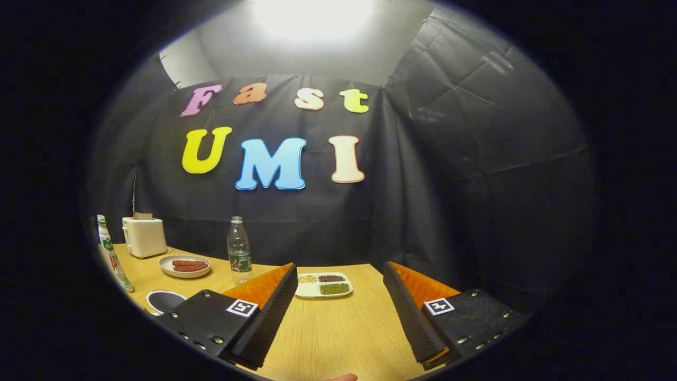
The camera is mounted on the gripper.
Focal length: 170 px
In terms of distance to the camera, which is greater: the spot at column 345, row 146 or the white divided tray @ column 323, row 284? The spot at column 345, row 146.
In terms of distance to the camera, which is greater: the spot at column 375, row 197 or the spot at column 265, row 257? The spot at column 375, row 197.
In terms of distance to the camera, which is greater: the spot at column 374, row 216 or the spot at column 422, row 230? The spot at column 374, row 216.
